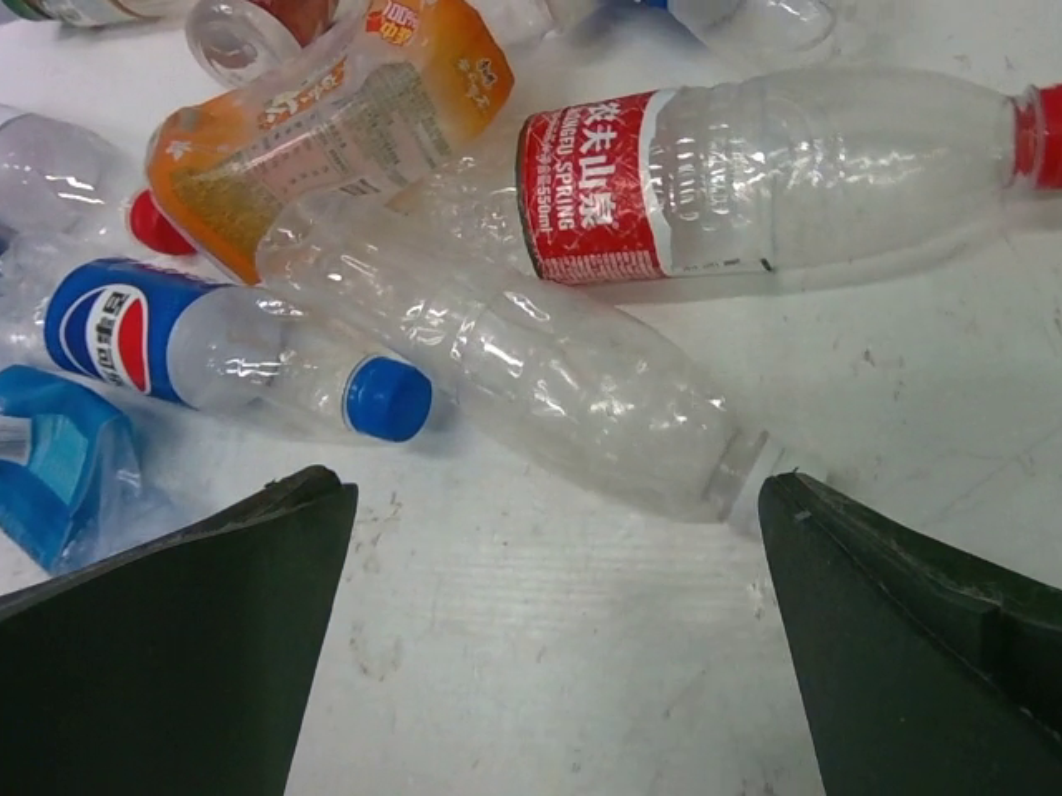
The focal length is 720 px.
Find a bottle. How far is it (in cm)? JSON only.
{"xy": [815, 166], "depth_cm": 23.9}
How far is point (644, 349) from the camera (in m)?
0.245
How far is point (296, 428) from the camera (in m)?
0.315
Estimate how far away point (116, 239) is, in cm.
37.0
